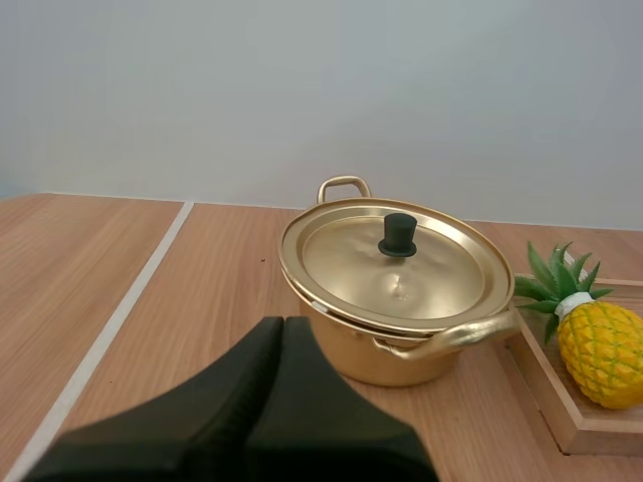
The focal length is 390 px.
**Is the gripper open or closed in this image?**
The gripper appears to be closed.

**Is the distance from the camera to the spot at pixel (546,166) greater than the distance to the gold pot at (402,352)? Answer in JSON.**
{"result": true}

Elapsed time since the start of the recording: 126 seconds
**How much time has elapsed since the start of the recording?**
126 seconds

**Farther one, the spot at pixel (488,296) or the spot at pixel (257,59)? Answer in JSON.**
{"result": "spot at pixel (257,59)"}

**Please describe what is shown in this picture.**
A gold-coloured pot with a lid stands on a wooden table beside a pineapple-shaped object in a wooden tray, with dark gripper fingers visible in the foreground.

